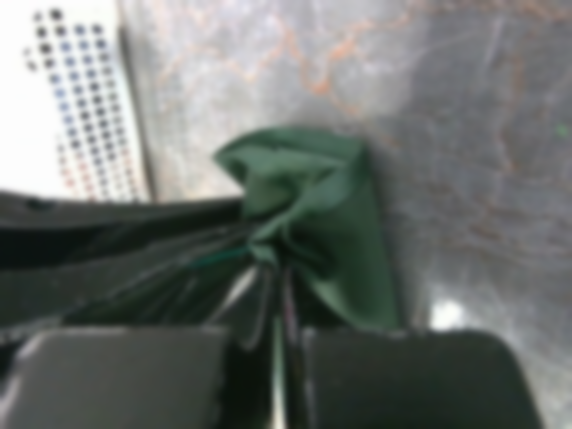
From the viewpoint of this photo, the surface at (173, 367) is 3.2 centimeters away.
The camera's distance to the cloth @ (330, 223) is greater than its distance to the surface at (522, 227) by 3.2 centimeters.
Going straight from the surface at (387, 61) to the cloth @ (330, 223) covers 5.4 centimeters.
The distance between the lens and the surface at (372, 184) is 12.2 centimeters.
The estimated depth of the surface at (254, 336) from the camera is 7.0 centimeters.
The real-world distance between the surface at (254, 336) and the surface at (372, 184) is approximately 7.3 centimeters.
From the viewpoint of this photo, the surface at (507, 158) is 8.6 centimeters away.
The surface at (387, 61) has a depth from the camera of 10.4 centimeters.
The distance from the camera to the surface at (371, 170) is 12.3 centimeters.
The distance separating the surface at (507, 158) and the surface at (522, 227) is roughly 1.8 centimeters.
